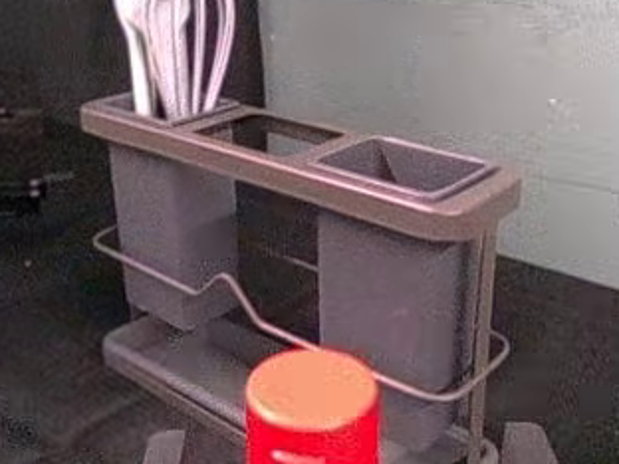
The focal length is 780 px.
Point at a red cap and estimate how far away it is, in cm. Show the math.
Location: (314, 405)
Edges: (247, 430), (377, 430)
Span in the image = 377 - 247 = 130 px
Real span ≈ 2.8 cm
Depth = focal length × real span / span in the image = 780 × 2.8 / 130 = 16.8 cm
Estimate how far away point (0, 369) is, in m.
0.475
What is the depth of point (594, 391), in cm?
44.2
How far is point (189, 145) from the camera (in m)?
0.365
